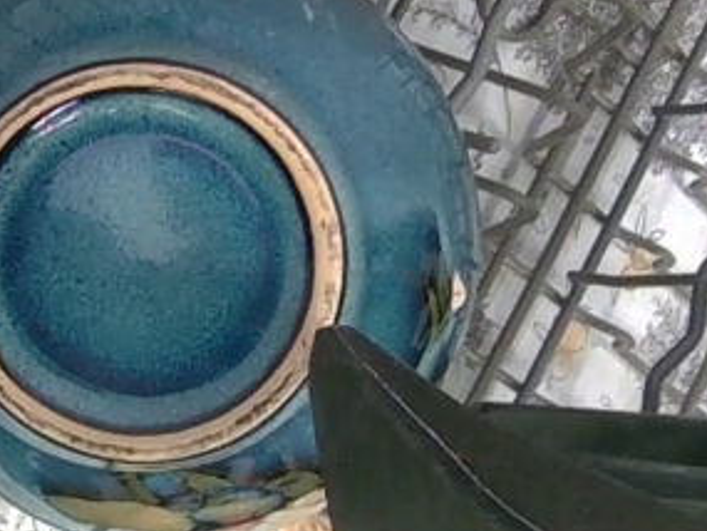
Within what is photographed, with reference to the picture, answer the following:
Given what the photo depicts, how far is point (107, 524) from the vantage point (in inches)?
6.91

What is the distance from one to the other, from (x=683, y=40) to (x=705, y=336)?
0.100 m

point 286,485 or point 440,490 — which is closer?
point 440,490

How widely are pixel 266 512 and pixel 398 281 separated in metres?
0.045

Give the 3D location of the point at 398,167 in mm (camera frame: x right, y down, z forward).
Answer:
(6, -15, 172)

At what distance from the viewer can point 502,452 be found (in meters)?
0.102

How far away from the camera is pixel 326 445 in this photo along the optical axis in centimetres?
14.2

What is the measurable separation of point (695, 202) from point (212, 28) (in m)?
0.249

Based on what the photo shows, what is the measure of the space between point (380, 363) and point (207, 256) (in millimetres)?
42

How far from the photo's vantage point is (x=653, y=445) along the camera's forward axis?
0.239 m

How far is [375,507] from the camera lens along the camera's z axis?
4.63 inches

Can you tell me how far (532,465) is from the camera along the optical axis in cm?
9.9

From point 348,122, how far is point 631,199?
0.211 metres

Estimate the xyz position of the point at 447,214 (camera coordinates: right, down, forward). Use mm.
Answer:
(14, -9, 184)

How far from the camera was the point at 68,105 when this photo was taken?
0.156 metres

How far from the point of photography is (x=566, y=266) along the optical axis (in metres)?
0.347

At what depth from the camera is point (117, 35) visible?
16.3cm

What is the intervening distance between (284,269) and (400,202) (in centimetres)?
2.4

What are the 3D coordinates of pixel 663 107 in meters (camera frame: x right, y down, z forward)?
(0.093, -0.050, 0.357)

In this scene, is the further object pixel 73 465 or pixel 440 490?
pixel 73 465
